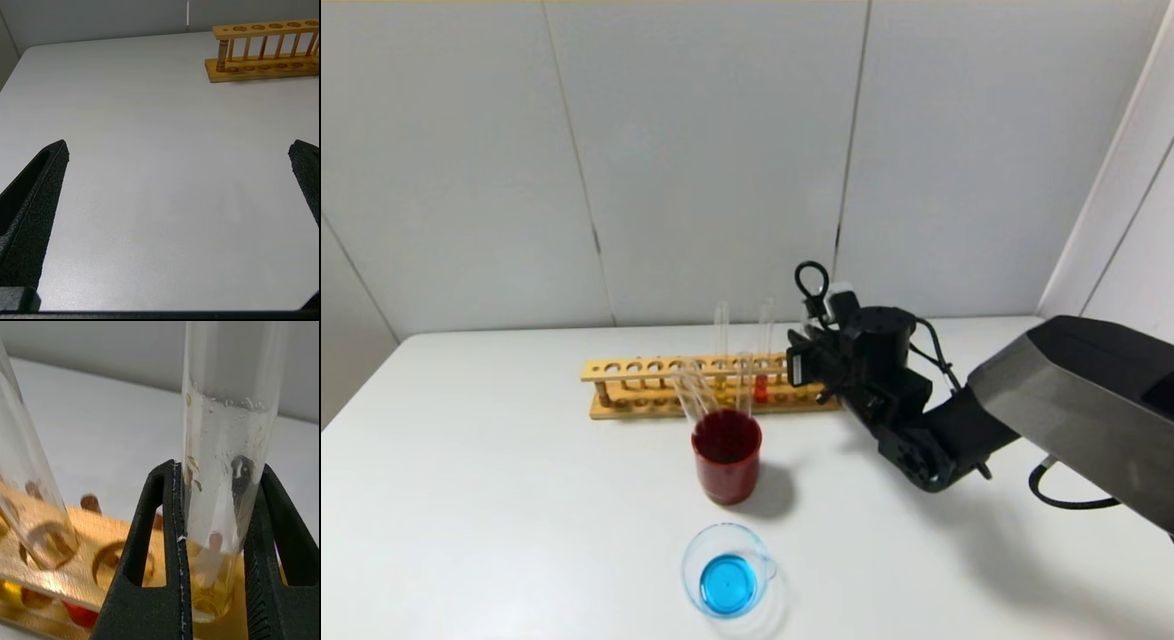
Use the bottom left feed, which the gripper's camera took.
What depth does the camera see the spot at (116, 512) at (millimetres)? Digits only. 257
Please report how much more distance separates the camera from the spot at (282, 449) than from the spot at (41, 504). [millimetres] Digits only. 167
Can you estimate how far the spot at (159, 444) is from the spot at (41, 504) (millimetres)? Digits only. 183
